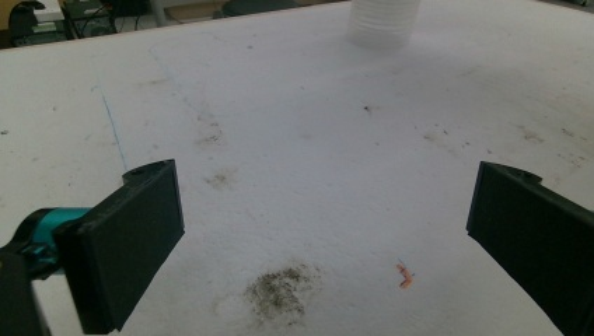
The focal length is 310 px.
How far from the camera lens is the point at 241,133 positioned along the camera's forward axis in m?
0.207

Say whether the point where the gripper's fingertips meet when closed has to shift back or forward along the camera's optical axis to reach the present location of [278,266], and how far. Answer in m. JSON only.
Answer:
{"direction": "forward", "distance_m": 0.022}

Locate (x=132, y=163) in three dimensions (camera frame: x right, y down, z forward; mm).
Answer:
(-99, -3, 181)

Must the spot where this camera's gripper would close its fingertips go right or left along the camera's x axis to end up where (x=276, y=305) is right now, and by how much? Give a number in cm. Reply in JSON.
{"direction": "left", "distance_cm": 1.8}

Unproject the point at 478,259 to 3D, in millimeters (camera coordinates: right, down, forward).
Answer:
(85, 43, 141)

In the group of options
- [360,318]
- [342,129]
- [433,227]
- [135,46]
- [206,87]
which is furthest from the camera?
[135,46]

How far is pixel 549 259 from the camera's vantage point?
69 millimetres

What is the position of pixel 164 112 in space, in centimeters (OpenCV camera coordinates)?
(-9.7, -4.1, 22.3)

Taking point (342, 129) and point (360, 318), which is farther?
point (342, 129)

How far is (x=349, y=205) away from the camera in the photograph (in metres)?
0.163

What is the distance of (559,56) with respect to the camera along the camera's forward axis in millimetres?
331

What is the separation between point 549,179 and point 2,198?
1.013 feet

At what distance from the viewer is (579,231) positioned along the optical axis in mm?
63

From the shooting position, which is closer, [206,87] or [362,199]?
[362,199]

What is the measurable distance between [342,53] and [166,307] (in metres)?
0.278

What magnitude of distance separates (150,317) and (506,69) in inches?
14.12

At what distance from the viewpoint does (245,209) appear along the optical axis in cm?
15.9

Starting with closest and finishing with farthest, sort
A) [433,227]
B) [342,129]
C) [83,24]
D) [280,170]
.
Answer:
1. [433,227]
2. [280,170]
3. [342,129]
4. [83,24]

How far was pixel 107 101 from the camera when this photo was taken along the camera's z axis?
0.232 metres

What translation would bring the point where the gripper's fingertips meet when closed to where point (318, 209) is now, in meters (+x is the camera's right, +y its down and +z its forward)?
(0.002, 0.014, 0.047)

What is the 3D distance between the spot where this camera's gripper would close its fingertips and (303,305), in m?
0.050

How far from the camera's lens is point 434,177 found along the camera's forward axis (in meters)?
0.181

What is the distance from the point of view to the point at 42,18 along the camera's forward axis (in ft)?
3.689

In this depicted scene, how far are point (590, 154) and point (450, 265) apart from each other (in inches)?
5.98

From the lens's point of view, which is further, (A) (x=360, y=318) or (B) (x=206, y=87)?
(B) (x=206, y=87)

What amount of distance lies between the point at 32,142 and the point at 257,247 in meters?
0.167

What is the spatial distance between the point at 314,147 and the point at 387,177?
0.163ft
